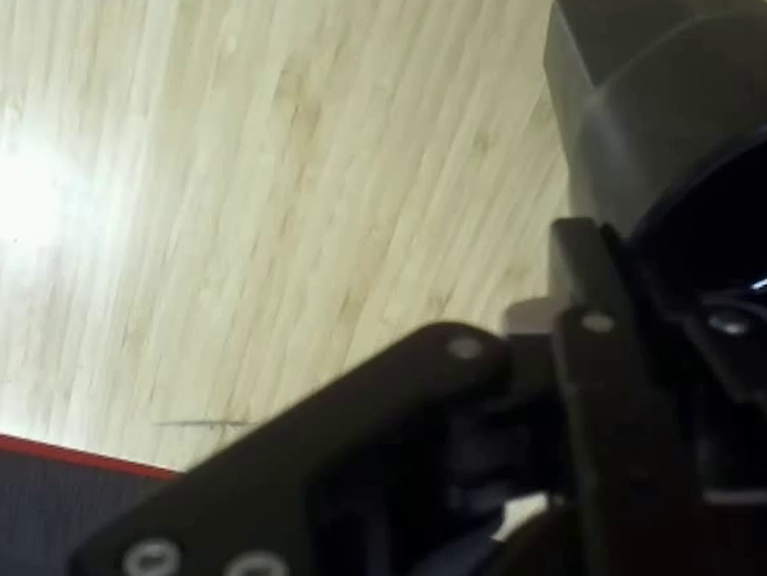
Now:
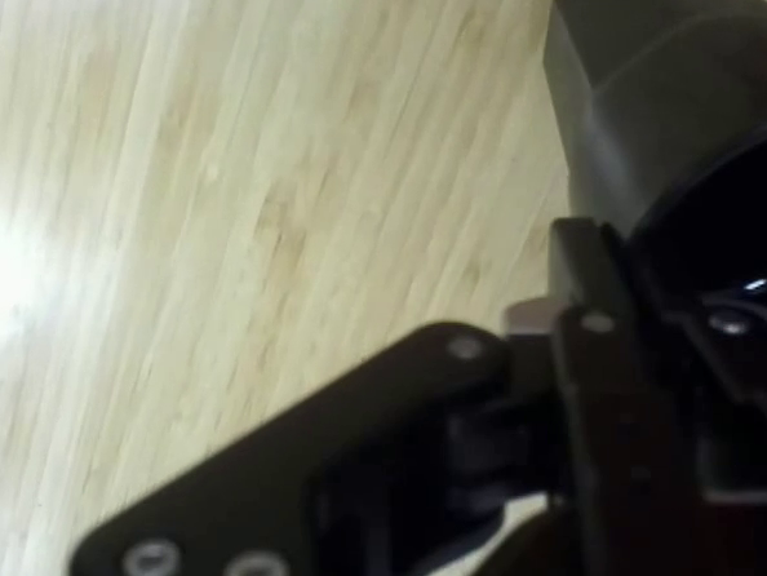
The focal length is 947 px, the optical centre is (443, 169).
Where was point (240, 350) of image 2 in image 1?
[263, 219]
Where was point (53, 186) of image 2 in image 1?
[82, 58]
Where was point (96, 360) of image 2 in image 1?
[129, 228]
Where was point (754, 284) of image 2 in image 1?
moved
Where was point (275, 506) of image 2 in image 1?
on the gripper
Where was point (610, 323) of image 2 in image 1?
on the gripper
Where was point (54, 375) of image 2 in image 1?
[91, 242]
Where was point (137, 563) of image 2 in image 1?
on the gripper
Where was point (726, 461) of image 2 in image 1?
on the gripper
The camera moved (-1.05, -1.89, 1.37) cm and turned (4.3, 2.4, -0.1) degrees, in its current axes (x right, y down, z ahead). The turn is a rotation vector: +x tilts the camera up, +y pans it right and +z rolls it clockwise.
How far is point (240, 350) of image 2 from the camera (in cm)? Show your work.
Same point in image 1: (263, 219)
Lens distortion: small
Corrected for the turn = (263, 219) rotated by (-4.3, -2.4, 0.1) degrees = (220, 291)
Disparity in y = 291 - 350 = -59 px
Pixels from centre = 291 - 169 = 122 px
Depth = (focal length * move down - pixels from centre * move ahead) / disparity = (947 * (-1.89) - 122 * 1.37) / (-59) = (-1789.83 - 167.14) / (-59) = -1956.97 / (-59) = 33.2 cm
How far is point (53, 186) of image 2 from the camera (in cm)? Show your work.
Same point in image 1: (82, 58)
Lens distortion: small
Corrected for the turn = (82, 58) rotated by (-4.3, -2.4, 0.1) degrees = (38, 128)
Disparity in y = 128 - 186 = -58 px
Pixels from centre = 128 - 169 = -41 px
Depth = (focal length * move down - pixels from centre * move ahead) / disparity = (947 * (-1.89) - (-41) * 1.37) / (-58) = (-1789.83 - (-56.17)) / (-58) = -1733.66 / (-58) = 29.9 cm
